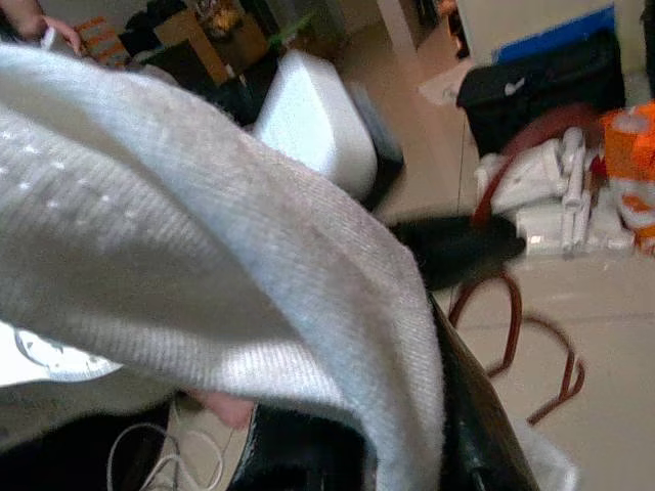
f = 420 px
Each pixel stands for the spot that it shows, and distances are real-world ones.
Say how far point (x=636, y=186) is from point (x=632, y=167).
Measured point to point, point (x=636, y=186) and point (x=632, y=167) are 4.8 centimeters apart.
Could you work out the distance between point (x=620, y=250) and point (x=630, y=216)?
Straight-line distance, point (x=620, y=250) to point (x=630, y=216): 7.8 centimeters.
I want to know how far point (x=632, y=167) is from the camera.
Point (x=632, y=167) is at a depth of 84.0 centimeters.
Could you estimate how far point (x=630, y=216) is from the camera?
The distance between the lens and point (x=630, y=216) is 89.8 centimeters.
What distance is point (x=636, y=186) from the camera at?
Point (x=636, y=186) has a depth from the camera of 86.1 centimeters.
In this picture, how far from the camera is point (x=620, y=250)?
Point (x=620, y=250) appears at a camera distance of 92.1 centimeters.
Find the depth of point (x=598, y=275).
Measured from the camera, point (x=598, y=275) is 92.3 centimeters away.
